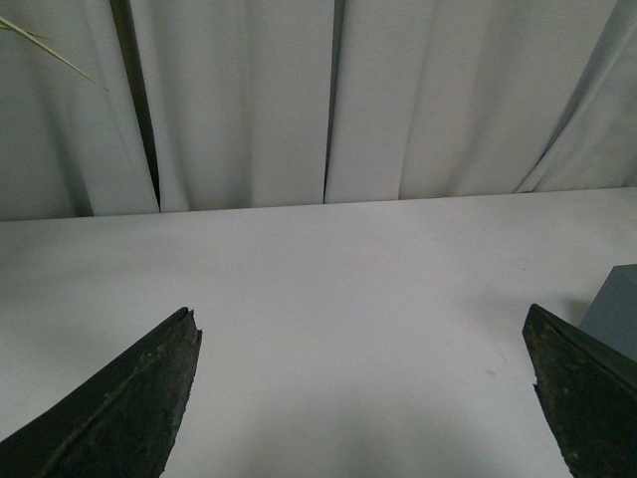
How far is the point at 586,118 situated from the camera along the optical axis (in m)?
0.531

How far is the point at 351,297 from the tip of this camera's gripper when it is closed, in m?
0.311

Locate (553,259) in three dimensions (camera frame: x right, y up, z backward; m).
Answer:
(0.286, -0.018, -0.479)

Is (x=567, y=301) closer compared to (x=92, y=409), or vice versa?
(x=92, y=409)

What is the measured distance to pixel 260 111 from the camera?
1.506 ft

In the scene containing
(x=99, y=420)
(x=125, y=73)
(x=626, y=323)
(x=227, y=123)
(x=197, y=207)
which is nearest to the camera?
(x=99, y=420)

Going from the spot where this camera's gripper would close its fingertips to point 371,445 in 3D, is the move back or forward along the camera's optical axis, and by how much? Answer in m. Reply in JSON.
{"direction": "forward", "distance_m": 0.180}

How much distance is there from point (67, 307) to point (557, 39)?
0.602 meters

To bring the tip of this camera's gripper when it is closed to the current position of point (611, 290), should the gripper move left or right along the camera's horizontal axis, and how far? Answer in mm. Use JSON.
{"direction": "right", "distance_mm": 228}

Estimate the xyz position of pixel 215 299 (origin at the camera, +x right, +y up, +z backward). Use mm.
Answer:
(-104, -55, -401)

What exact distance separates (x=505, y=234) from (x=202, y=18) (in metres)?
0.437

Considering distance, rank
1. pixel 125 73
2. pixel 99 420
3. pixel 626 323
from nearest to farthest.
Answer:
pixel 99 420, pixel 626 323, pixel 125 73

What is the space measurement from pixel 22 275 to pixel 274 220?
285mm

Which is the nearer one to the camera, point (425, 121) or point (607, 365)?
point (607, 365)

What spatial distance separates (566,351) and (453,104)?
47.2 centimetres

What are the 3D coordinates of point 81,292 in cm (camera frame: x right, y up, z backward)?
(-24.1, -4.8, -40.1)

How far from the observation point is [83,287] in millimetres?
407

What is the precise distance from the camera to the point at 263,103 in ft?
1.486

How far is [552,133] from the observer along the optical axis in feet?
1.800

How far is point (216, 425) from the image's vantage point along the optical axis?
0.290 metres

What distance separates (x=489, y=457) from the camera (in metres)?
0.275

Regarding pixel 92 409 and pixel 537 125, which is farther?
pixel 537 125

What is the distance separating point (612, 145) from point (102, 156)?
0.694 meters

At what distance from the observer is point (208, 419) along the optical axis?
11.53 inches

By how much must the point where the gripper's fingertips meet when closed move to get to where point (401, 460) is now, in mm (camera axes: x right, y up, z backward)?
(48, -131, -172)

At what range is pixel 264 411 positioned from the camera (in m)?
0.301

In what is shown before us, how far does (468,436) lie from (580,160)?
488mm
